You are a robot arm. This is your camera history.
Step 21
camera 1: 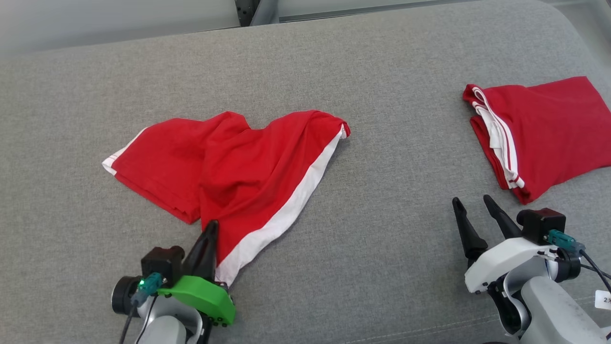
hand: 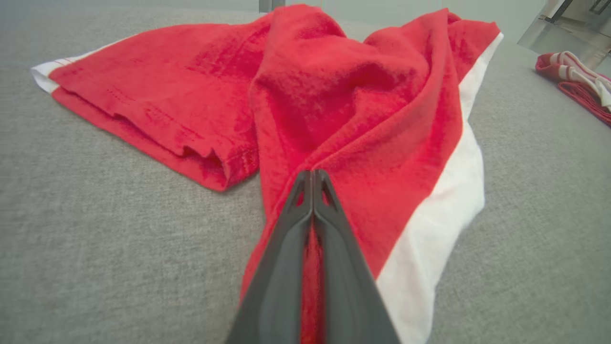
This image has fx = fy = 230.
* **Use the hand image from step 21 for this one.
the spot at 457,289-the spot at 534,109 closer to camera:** spot at 457,289
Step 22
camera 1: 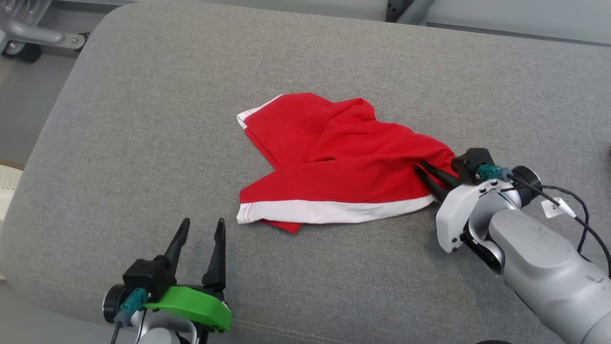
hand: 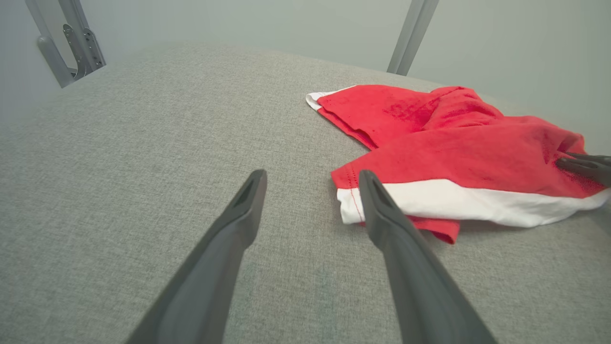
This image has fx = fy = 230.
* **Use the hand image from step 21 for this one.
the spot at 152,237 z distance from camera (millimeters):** 98
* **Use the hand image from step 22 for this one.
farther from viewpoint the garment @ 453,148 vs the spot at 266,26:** spot at 266,26
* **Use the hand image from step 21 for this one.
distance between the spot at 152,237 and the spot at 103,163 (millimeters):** 51
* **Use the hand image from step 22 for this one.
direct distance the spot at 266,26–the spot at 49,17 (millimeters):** 637
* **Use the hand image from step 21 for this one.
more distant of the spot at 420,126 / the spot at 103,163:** spot at 420,126
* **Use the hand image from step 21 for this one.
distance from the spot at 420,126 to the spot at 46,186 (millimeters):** 195
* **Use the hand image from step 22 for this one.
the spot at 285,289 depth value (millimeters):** 141
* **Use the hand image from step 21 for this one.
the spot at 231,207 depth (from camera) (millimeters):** 112
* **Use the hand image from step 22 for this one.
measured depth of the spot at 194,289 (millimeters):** 59
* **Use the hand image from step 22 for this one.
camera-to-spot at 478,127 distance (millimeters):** 192
